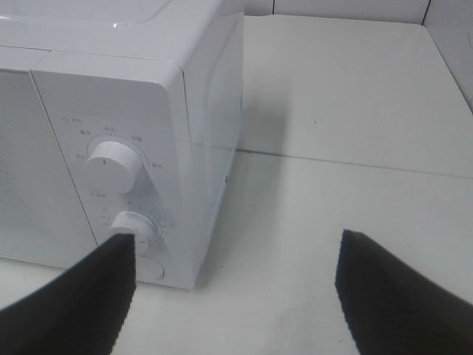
<question>What translation vector, in centimetres, points from the camera to the round button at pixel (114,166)? Axes: x right, y down, z forward.</question>
<answer>[-8.6, 0.2, 26.0]</answer>
